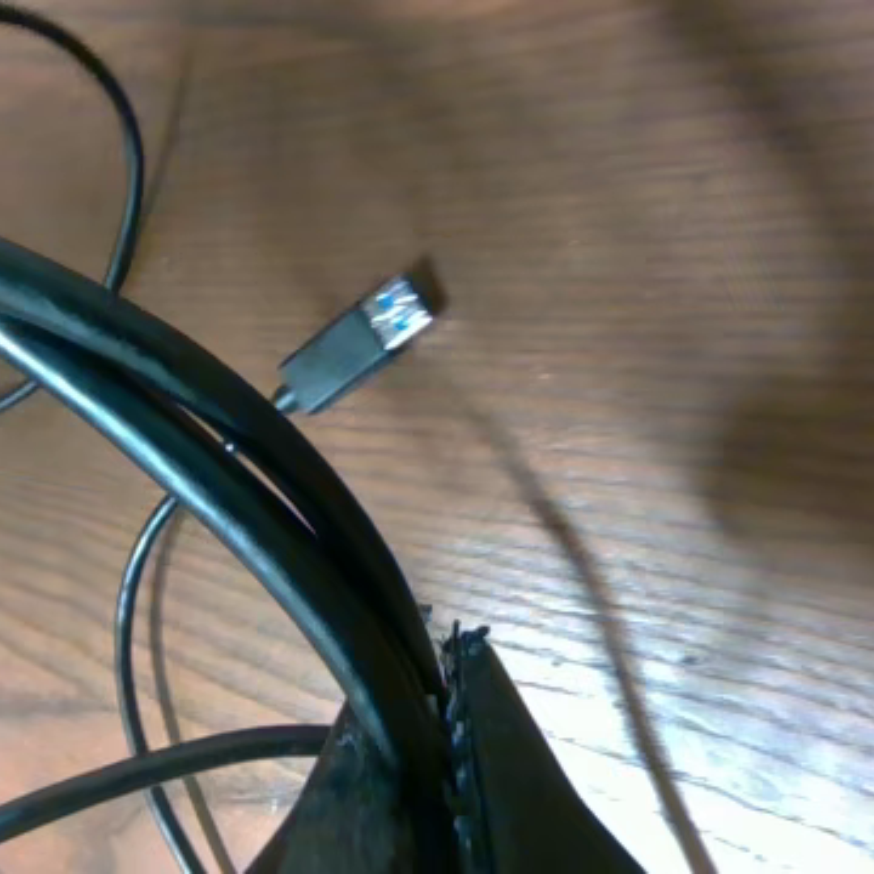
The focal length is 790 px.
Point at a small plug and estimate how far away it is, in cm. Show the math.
Pixel: (367, 343)
Edge pixels: (340, 316), (380, 368)
Size in the image = √((380 - 340)² + (368 - 316)²) = 66 px
Physical size ≈ 1.6 cm
Depth = focal length · physical size / size in the image = 790 · 1.6 / 66 = 19.2 cm
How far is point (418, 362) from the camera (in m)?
0.18
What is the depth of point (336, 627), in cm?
7.2
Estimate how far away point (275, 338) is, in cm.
19.9
